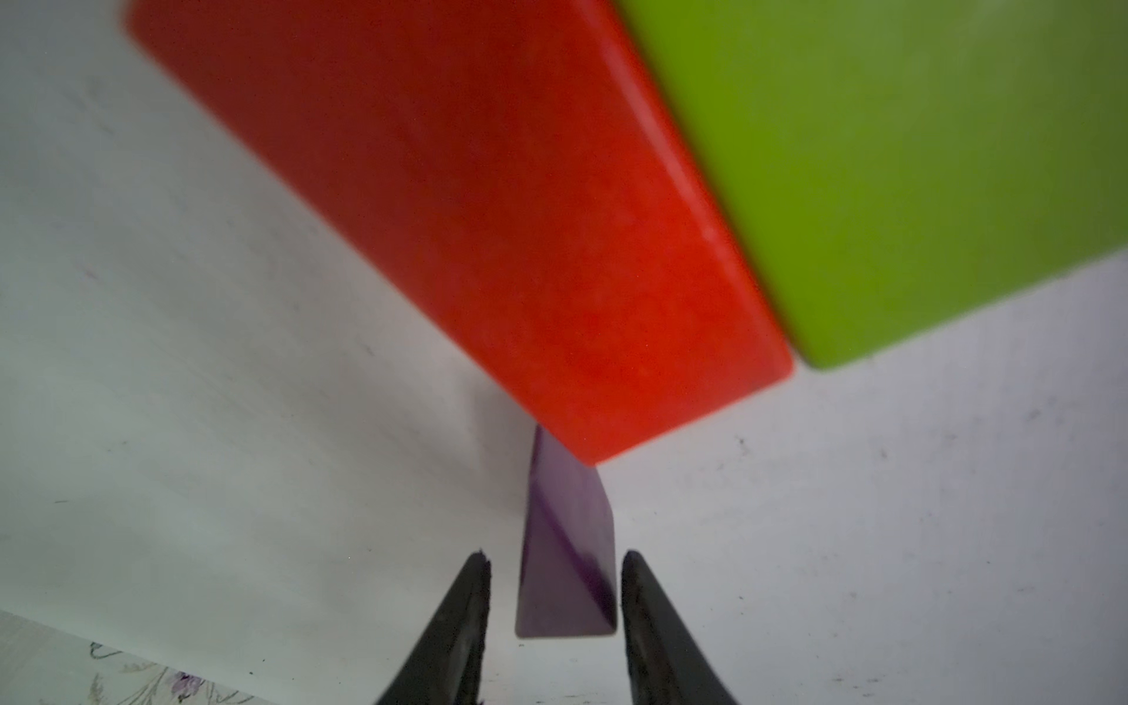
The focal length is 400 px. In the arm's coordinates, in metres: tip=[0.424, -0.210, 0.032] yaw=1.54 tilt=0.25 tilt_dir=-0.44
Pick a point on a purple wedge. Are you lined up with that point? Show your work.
Purple wedge: pixel (567, 513)
Where the gripper would land: (557, 571)
Error right in the image ≈ 0.002 m
Error up in the image ≈ 0.022 m
Image right, in the arm's axes = (cos(yaw), sin(yaw)) = (cos(1.54), sin(1.54)) = (0.031, 1.000)
Image up, in the arm's axes = (-sin(yaw), cos(yaw)) = (-1.000, 0.031)
Move = error right × image right + error up × image up = 0.002 × (0.031, 1.000) + 0.022 × (-1.000, 0.031) = (-0.022, 0.003) m
New position = tip + move = (0.424, -0.210) + (-0.022, 0.003) = (0.402, -0.207) m
Length of the move = √((-0.022)² + 0.003²) = 0.022 m
Lined up (within 0.02 m)? 0.022 ≥ 0.02, so no
